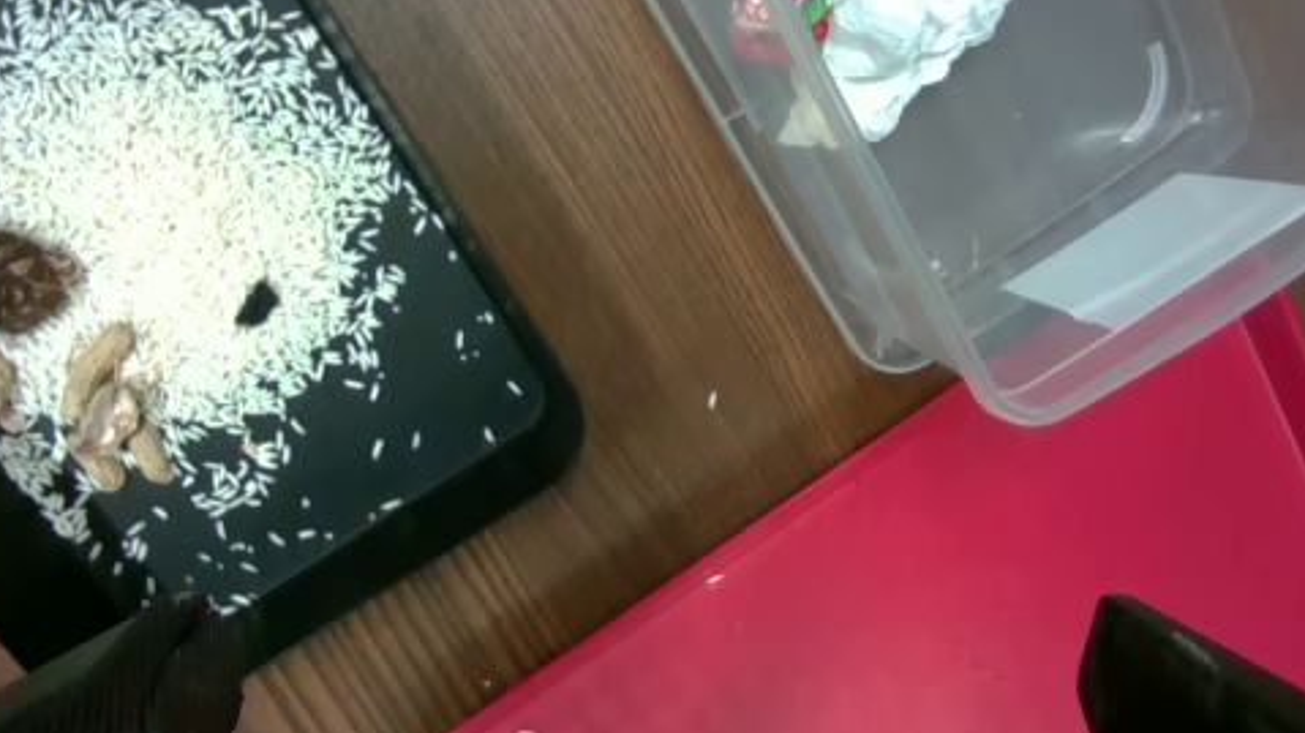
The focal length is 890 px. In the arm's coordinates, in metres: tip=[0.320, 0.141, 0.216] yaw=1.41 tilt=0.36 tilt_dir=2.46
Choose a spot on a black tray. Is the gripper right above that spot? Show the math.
Black tray: pixel (44, 595)
Going straight down, the gripper lands at: (541, 336)
Error right in the image ≈ -0.168 m
Error up in the image ≈ -0.085 m
Image right, in the arm's axes = (cos(yaw), sin(yaw)) = (cos(1.41), sin(1.41)) = (0.160, 0.987)
Image up, in the arm's axes = (-sin(yaw), cos(yaw)) = (-0.987, 0.160)
Move = error right * image right + error up * image up = -0.168 * (0.160, 0.987) + (-0.085) * (-0.987, 0.160) = (0.057, -0.179) m
New position = tip + move = (0.320, 0.141) + (0.057, -0.179) = (0.377, -0.038) m
Length of the move = sqrt(0.057^2 + (-0.179)^2) = 0.188 m
Lined up (within 0.02 m)? 0.188 >= 0.02, so no
